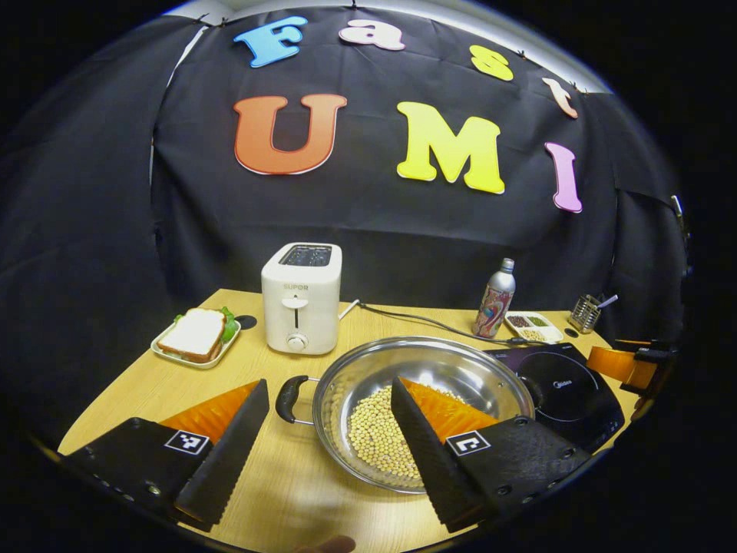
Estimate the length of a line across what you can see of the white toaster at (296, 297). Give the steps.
Actual size ≈ 11.0 cm
Edges: (263, 295), (338, 300)
Size in the image = sqrt((338 - 263)^2 + (300 - 295)^2) = 75 px
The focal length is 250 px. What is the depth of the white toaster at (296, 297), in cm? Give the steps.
Distance from the camera = focal length * actual size / size in the image = 250 * 11.0 / 75 = 36.7 cm
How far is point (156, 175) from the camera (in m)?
0.523
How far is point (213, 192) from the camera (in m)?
0.570
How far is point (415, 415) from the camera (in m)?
0.098
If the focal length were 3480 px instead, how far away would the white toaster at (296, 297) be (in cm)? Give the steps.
Distance from the camera = focal length * actual size / size in the image = 3480 * 11.0 / 75 = 510.4 cm
